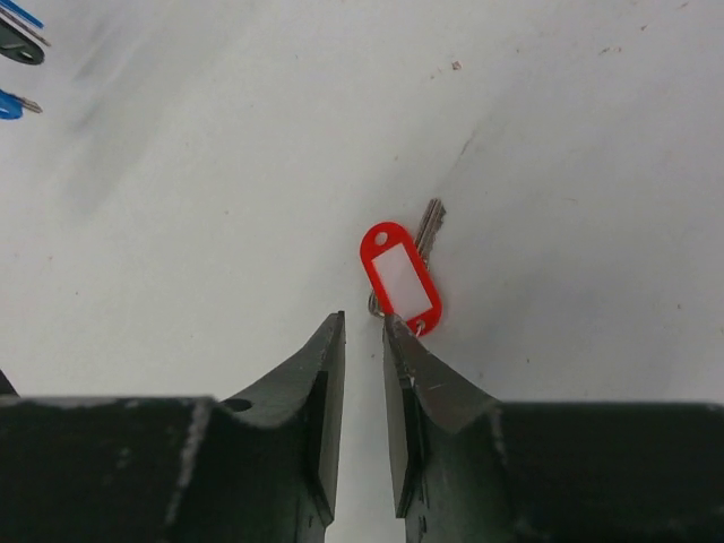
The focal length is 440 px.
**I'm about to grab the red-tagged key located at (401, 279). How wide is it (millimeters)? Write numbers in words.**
Twenty-two millimetres.

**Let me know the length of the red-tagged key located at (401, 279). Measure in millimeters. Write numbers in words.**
Forty-eight millimetres.

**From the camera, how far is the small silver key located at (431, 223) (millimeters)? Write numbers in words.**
One hundred seventy-eight millimetres.

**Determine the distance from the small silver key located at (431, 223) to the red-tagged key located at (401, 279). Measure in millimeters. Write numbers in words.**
Twenty-seven millimetres.

